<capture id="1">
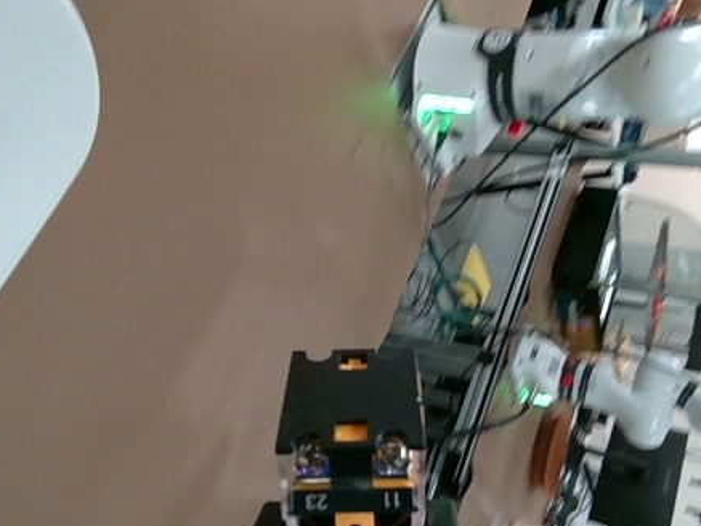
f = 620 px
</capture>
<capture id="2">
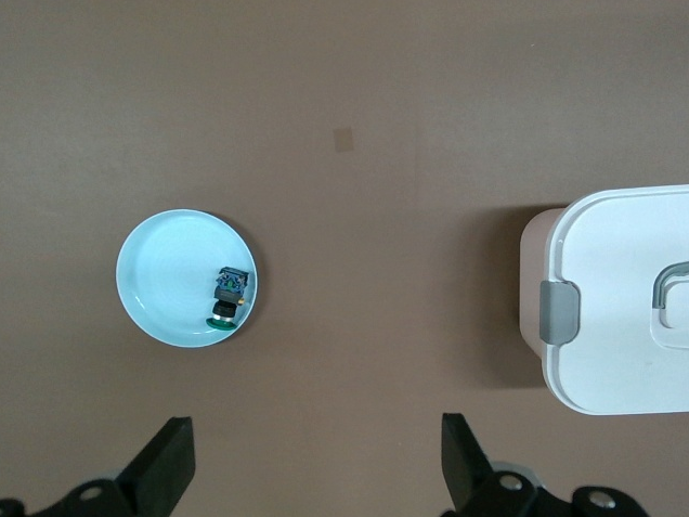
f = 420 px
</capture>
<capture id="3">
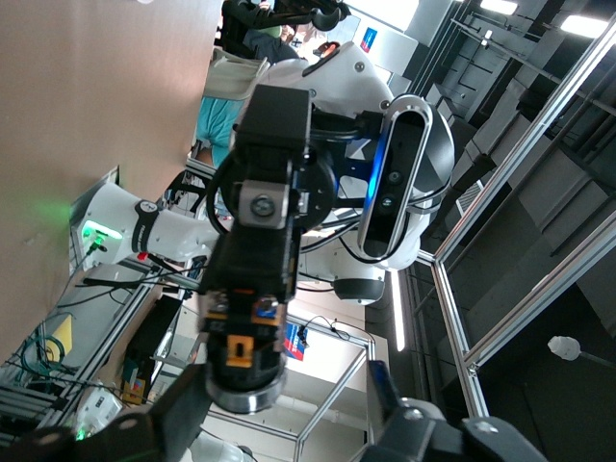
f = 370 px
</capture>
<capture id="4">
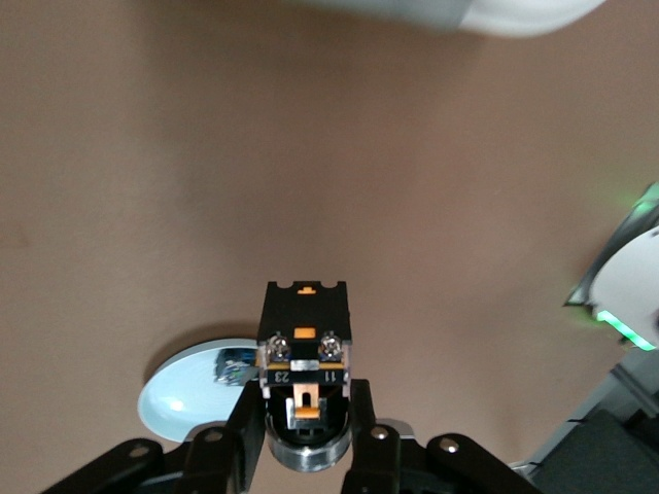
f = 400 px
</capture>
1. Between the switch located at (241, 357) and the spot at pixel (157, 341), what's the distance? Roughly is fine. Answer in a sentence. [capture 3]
A string stretched from the switch located at (241, 357) to the spot at pixel (157, 341) would measure 1701 millimetres.
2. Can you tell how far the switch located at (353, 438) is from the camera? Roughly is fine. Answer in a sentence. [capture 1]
The depth of the switch located at (353, 438) is 132 millimetres.
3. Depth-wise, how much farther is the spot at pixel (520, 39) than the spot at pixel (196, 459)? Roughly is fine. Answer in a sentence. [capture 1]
The depth of the spot at pixel (520, 39) exceeds that of the spot at pixel (196, 459) by 164 millimetres.
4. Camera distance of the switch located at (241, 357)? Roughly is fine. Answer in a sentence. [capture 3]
Looking through the camera, the switch located at (241, 357) is about 134 millimetres away.
